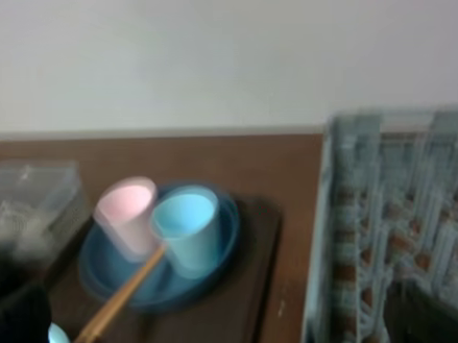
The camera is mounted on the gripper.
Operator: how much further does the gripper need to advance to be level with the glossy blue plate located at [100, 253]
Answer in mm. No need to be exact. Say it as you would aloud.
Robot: three hundred millimetres
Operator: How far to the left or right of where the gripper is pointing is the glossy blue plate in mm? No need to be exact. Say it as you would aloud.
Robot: left: one hundred forty-seven millimetres
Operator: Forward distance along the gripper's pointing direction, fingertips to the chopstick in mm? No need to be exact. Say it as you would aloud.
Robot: one hundred fifty-six millimetres
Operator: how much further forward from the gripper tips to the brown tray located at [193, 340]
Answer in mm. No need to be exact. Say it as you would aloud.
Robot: one hundred eighty-five millimetres
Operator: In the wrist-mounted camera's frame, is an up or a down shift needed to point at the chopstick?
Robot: down
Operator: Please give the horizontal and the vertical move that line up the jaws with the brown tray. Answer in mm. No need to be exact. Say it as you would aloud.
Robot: left: eighteen millimetres, down: two hundred twenty-six millimetres
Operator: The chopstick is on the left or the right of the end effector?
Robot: left
